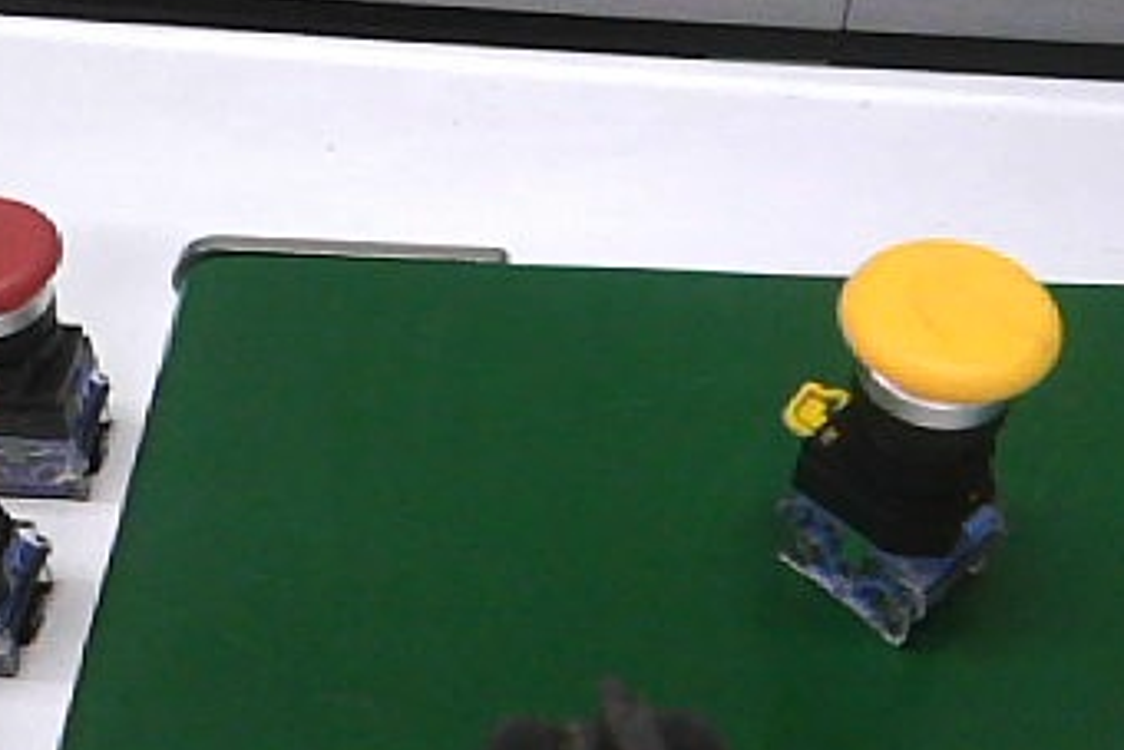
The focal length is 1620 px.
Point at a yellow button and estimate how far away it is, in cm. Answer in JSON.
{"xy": [950, 322], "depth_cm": 27.5}
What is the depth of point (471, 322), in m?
0.376
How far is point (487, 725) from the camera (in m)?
0.306
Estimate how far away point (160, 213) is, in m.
0.497
